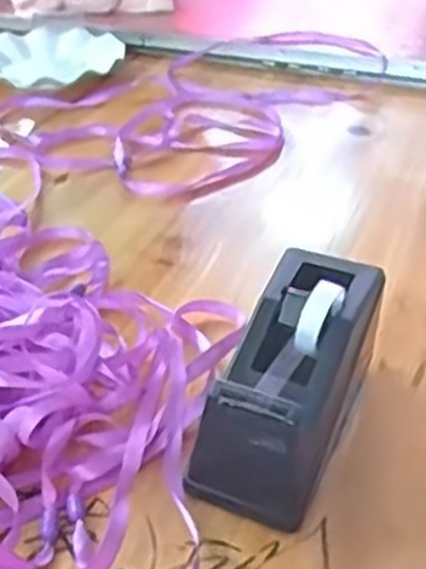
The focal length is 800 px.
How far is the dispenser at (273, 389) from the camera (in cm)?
42.2
